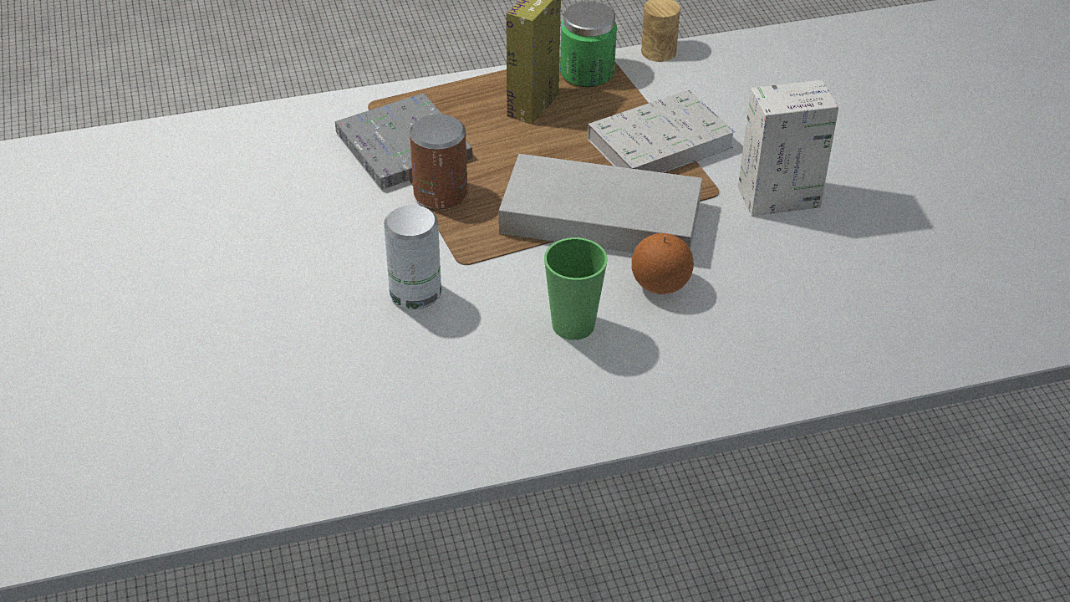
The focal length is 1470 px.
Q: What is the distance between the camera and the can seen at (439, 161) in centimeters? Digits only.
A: 193
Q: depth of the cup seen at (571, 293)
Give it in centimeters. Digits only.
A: 175
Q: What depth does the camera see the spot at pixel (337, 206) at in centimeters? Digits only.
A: 200
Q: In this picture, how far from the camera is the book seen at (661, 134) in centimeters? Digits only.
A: 207
